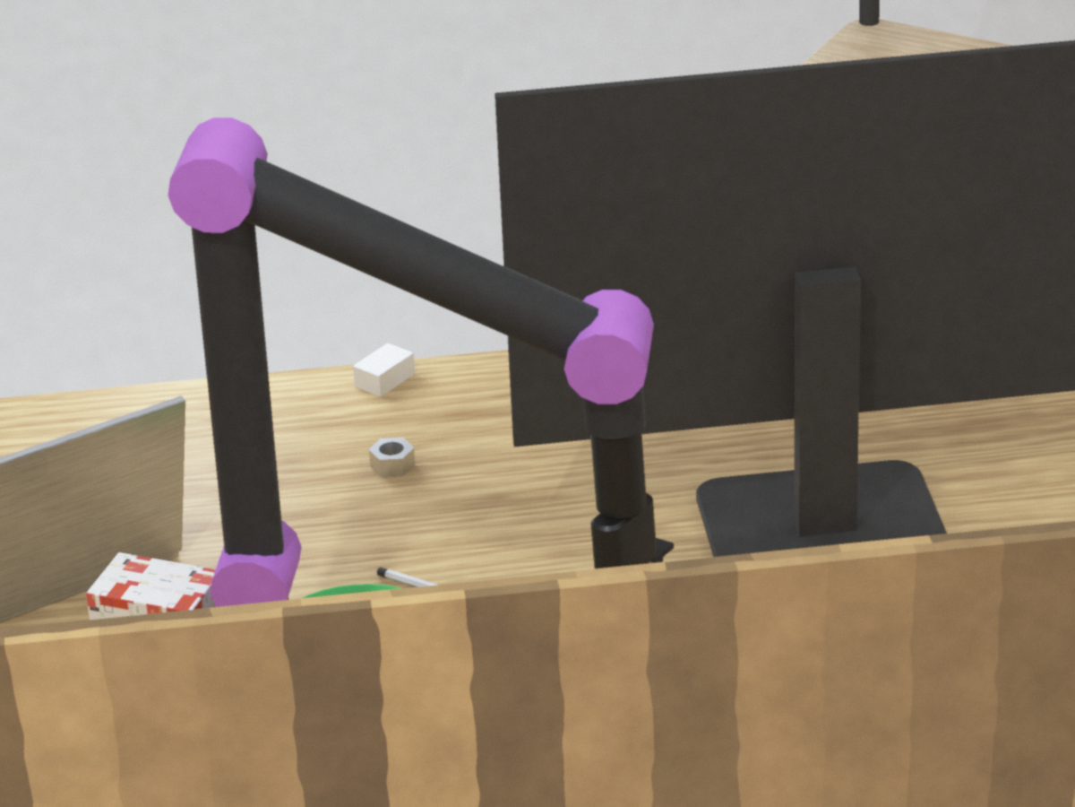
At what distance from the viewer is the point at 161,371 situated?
4.399 metres

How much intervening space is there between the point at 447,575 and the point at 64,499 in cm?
36.4

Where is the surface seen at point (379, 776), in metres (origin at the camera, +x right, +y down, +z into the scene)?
(-0.116, 0.274, 2.260)

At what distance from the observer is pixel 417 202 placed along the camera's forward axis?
4803 mm

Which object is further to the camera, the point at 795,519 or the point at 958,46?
the point at 958,46

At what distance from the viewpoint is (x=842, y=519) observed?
288.3 cm

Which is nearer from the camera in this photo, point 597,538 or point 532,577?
point 532,577

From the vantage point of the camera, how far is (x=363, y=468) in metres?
3.036

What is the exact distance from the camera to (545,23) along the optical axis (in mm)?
5342

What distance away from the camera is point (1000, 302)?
281.1 centimetres

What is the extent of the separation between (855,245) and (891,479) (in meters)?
0.300

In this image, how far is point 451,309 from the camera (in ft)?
7.858

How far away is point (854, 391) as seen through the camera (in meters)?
2.810

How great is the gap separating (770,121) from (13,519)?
0.759 m

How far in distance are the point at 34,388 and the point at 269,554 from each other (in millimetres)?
1916

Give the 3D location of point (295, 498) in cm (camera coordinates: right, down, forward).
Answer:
(-23.5, 9.3, 299.4)

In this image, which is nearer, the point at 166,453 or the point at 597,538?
the point at 597,538
